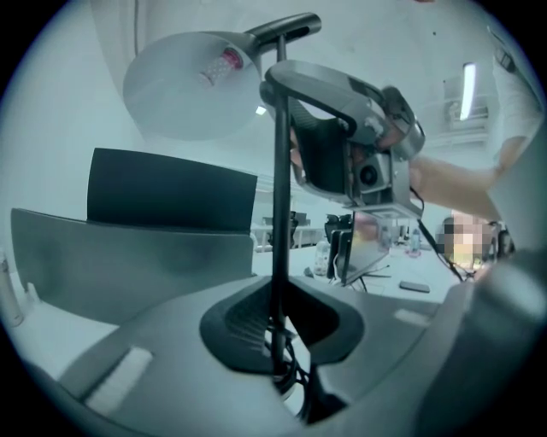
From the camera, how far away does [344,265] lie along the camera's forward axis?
14.49 inches

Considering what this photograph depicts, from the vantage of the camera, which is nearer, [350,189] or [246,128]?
[350,189]

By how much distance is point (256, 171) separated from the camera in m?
3.494

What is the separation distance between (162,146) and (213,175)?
10.675ft

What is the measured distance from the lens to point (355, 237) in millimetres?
365

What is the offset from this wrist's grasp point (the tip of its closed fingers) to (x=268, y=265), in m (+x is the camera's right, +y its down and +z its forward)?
(-0.047, 0.256, 0.673)

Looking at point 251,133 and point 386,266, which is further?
point 251,133

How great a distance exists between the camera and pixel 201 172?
399 mm

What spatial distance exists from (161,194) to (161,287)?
290 millimetres

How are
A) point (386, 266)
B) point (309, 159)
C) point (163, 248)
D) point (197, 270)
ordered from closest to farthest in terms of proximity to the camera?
point (309, 159), point (163, 248), point (197, 270), point (386, 266)

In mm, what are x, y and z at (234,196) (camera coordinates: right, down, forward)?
(-156, -79, 484)

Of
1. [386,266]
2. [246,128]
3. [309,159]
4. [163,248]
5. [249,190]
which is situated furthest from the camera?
[246,128]

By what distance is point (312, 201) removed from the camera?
500.8 centimetres

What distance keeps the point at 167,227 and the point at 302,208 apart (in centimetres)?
486.5

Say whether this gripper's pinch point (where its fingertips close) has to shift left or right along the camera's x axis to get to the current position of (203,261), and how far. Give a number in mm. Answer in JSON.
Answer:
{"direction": "left", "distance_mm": 166}

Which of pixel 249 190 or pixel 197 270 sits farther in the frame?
pixel 249 190

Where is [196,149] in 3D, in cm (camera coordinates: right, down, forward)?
(-188.5, -161.4, 260.4)

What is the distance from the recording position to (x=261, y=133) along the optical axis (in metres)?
3.340

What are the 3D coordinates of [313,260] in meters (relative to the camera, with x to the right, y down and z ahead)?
(0.293, 0.336, 0.936)

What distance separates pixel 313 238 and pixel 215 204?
15.609 feet

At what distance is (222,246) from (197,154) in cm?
331.8

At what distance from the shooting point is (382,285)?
486mm

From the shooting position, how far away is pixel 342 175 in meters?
0.132

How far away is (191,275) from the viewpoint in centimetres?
24.3

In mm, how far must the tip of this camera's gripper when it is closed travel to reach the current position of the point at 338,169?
127

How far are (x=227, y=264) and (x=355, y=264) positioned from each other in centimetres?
40.7

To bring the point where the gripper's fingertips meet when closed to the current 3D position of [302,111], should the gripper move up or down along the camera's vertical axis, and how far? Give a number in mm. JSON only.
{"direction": "up", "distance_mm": 173}
